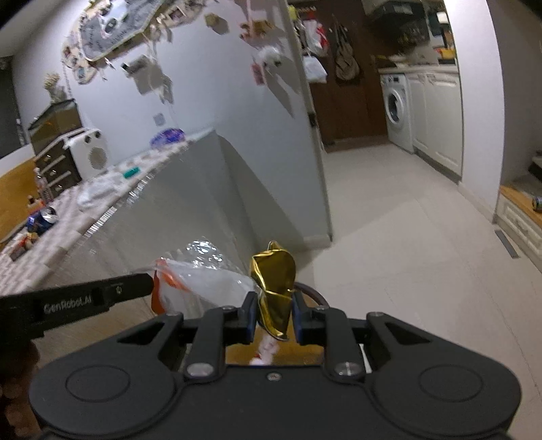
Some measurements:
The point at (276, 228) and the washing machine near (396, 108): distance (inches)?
Close to 81 in.
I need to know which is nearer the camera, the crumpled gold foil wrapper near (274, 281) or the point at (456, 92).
Should be the crumpled gold foil wrapper near (274, 281).
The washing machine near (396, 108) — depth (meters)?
2.24 m, roughly.
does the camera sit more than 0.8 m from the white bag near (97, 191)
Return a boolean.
false
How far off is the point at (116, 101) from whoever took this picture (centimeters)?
That's 97 cm.
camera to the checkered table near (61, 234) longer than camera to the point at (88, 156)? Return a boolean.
false
